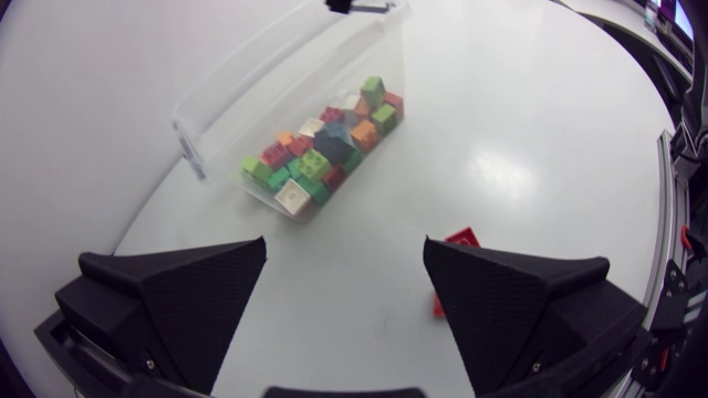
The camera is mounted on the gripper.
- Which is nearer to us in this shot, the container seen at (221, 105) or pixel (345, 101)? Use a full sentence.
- Between the container seen at (221, 105) and pixel (345, 101), the one more in the foreground is pixel (345, 101).
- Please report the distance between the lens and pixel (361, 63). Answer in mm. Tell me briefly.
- Pixel (361, 63) lies at roughly 232 millimeters from the camera.
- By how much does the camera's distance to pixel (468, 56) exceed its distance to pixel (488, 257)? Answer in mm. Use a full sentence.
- In this image, pixel (468, 56) is behind pixel (488, 257) by roughly 339 millimeters.
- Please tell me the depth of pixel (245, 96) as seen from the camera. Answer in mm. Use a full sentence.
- The estimated depth of pixel (245, 96) from the camera is 322 millimeters.
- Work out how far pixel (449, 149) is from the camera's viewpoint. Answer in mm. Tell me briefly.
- The z-distance from the camera to pixel (449, 149) is 316 millimeters.
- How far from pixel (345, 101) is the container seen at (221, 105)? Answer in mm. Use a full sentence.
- The Euclidean distance from the container seen at (221, 105) to pixel (345, 101) measures 179 millimeters.
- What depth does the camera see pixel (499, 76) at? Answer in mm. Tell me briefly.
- Pixel (499, 76) appears at a camera distance of 355 millimeters.
